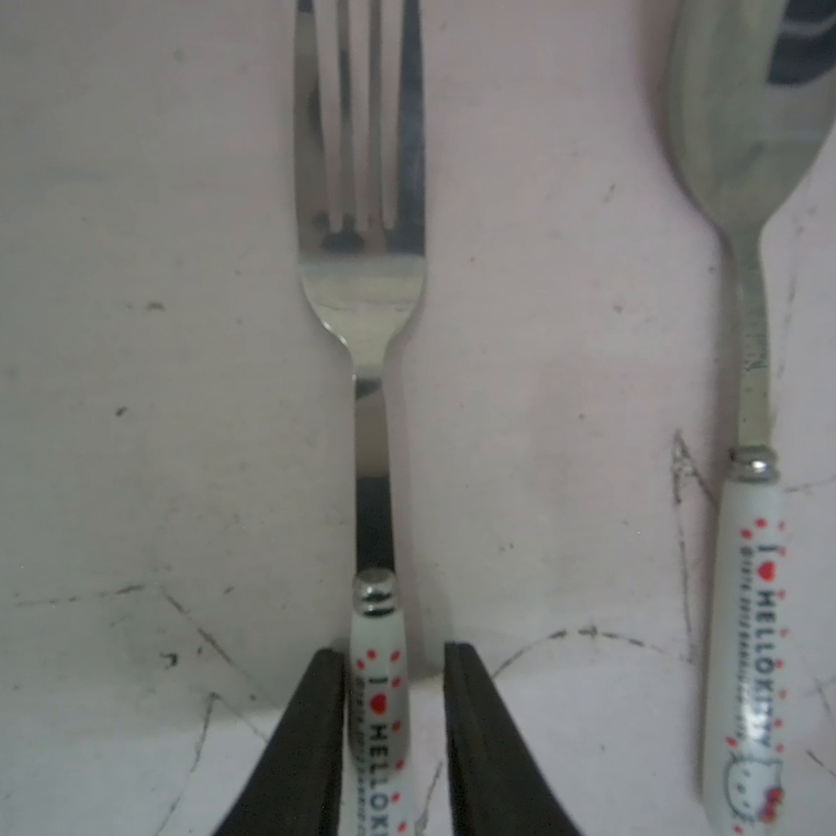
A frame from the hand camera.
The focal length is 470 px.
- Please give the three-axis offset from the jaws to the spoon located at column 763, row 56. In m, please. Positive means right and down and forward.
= [0.061, -0.102, 0.032]
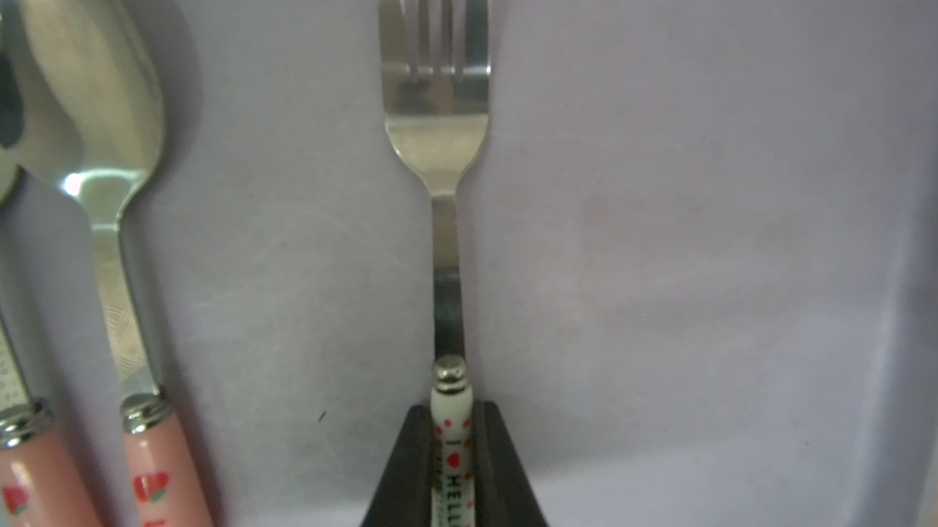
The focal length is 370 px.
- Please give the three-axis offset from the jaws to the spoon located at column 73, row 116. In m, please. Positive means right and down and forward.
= [-0.076, -0.072, 0.011]
